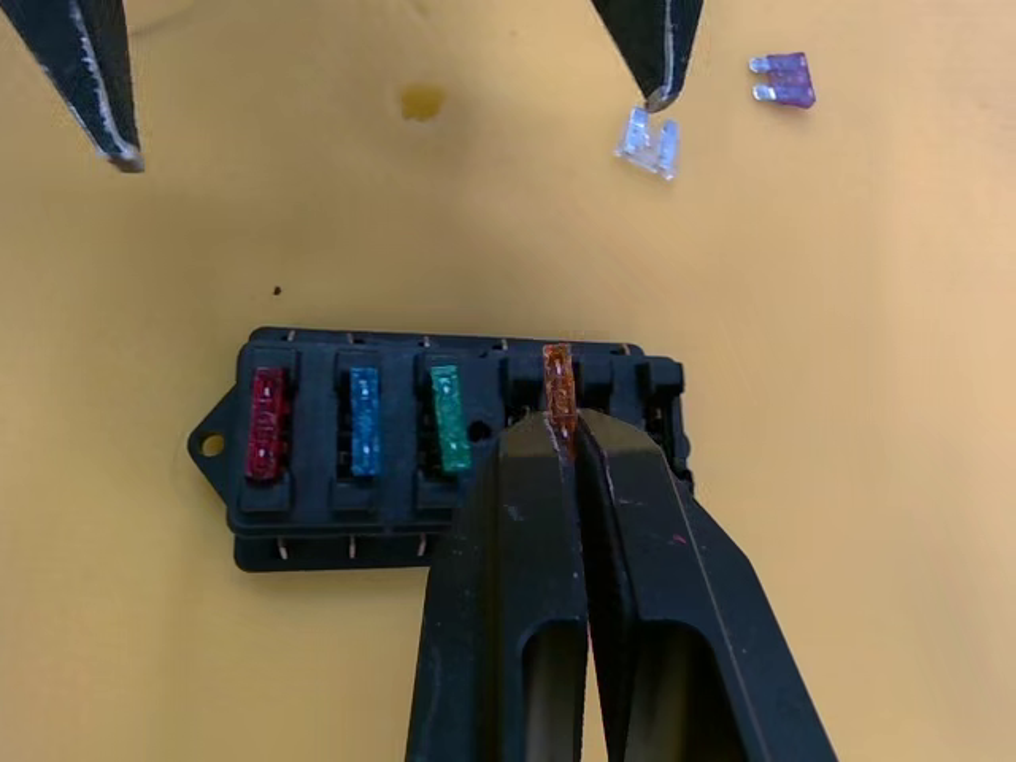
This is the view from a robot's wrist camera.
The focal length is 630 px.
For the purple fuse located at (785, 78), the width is 1.9 centimetres.
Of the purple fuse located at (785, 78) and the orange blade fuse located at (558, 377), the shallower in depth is the orange blade fuse.
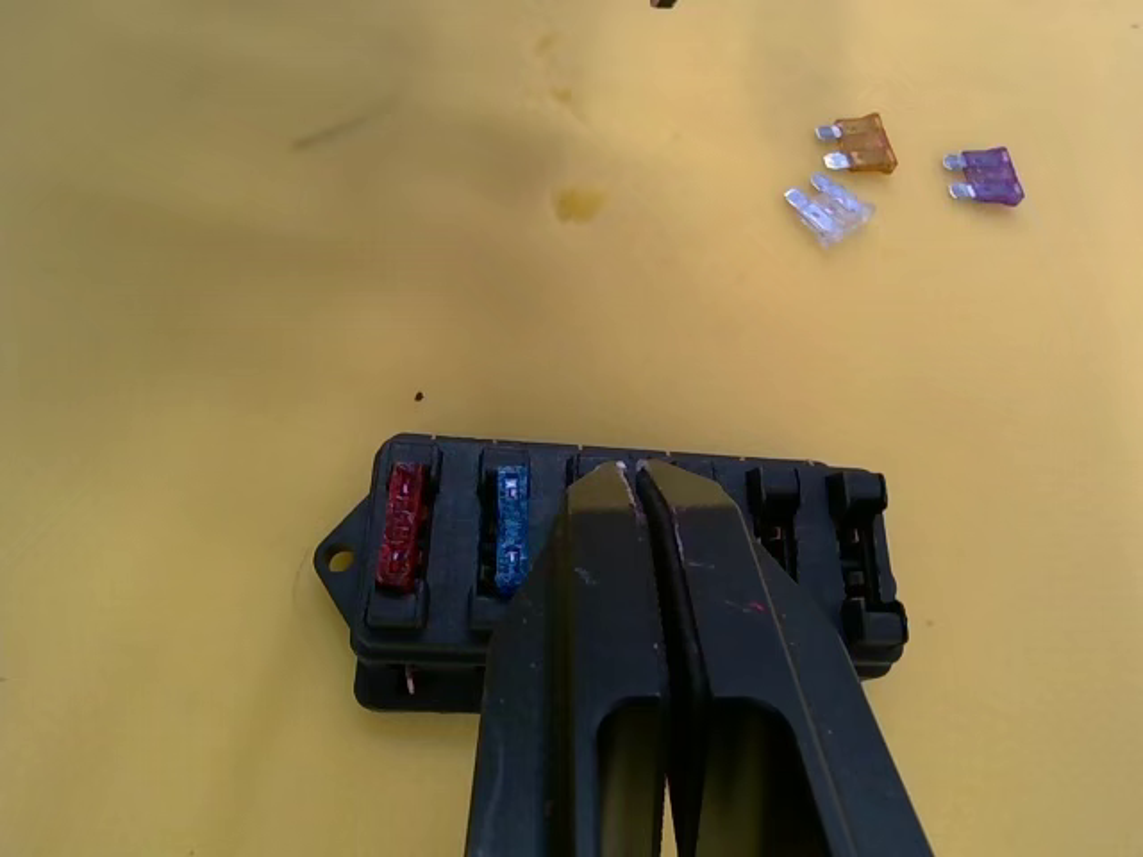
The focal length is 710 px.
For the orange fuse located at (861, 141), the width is 1.7 centimetres.
